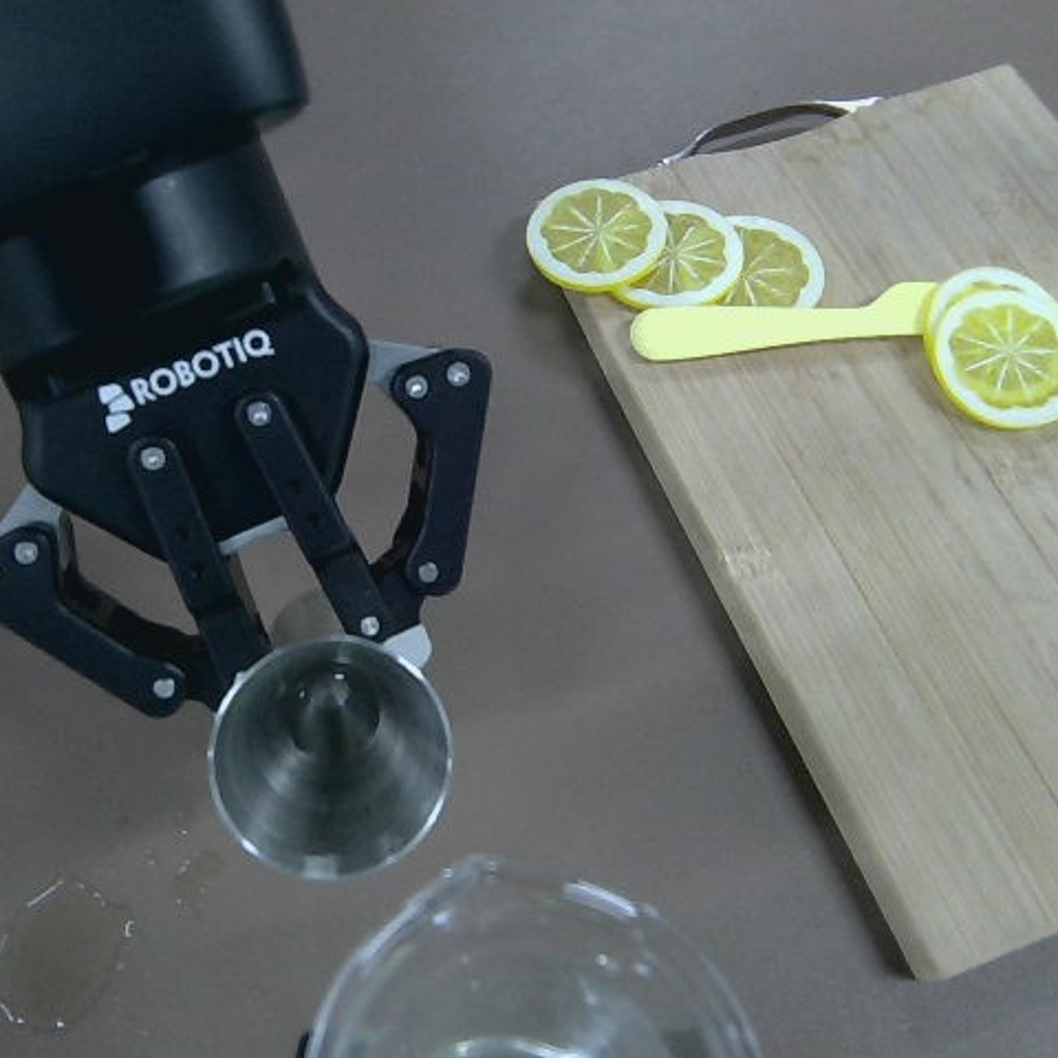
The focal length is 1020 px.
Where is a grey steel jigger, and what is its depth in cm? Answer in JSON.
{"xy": [333, 739], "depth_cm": 22.9}
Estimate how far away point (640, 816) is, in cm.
34.7
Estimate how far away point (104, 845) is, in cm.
34.8
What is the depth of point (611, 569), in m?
0.387
